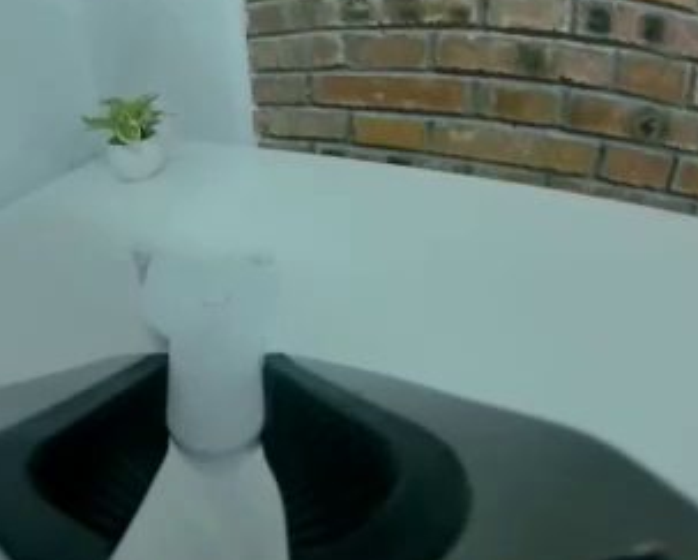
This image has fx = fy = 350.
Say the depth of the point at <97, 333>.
15.9cm.

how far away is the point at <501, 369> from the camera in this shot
17.7cm.

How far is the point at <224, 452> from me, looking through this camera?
10.5cm.

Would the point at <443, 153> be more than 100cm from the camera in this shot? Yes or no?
No.

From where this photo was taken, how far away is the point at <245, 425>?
10.6cm.

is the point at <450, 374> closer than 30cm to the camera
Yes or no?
Yes.

